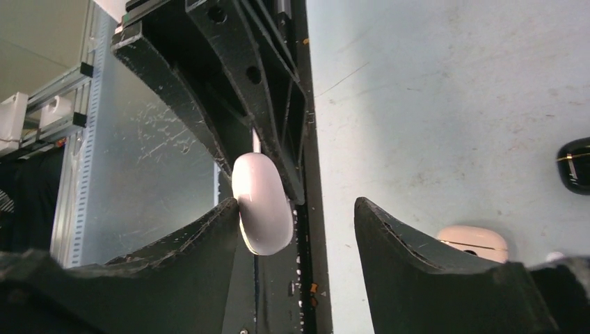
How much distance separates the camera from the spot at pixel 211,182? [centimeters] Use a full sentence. The distance from the camera to the spot at pixel 211,182 is 43 centimetres.
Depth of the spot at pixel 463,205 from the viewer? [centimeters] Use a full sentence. The distance between the lens and the spot at pixel 463,205 is 27 centimetres.
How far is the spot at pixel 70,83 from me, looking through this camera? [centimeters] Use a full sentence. The distance between the lens and the spot at pixel 70,83 is 70 centimetres.
